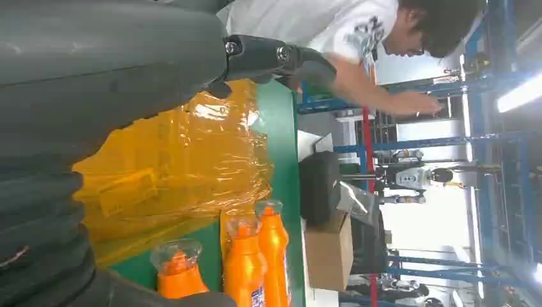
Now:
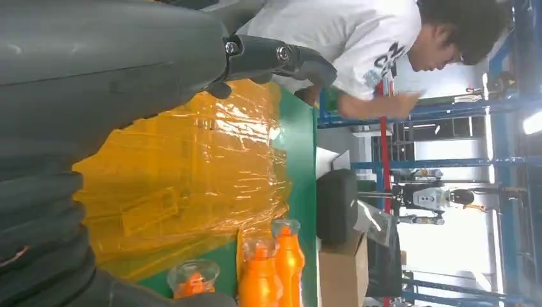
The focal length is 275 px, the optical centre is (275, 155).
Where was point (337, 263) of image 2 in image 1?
[322, 241]
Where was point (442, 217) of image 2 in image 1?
[423, 195]
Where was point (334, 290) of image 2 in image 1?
[320, 268]
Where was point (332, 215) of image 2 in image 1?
[315, 195]
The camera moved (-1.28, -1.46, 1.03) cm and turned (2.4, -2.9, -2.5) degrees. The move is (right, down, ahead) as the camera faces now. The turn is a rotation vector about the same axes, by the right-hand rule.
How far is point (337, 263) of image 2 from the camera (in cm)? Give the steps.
In image 1: (322, 241)
Lens distortion: small
Corrected for the turn = (322, 241) rotated by (-2.4, 2.9, 2.5) degrees = (333, 257)
Parallax in y = 257 - 263 = -6 px, too small to triangulate
Depth ≈ 89.4 cm
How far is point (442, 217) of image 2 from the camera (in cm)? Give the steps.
In image 1: (423, 195)
Lens distortion: small
Corrected for the turn = (423, 195) rotated by (-2.4, 2.9, 2.5) degrees = (440, 215)
Parallax in x = 440 - 442 = -2 px, too small to triangulate
Depth ≈ 308.1 cm
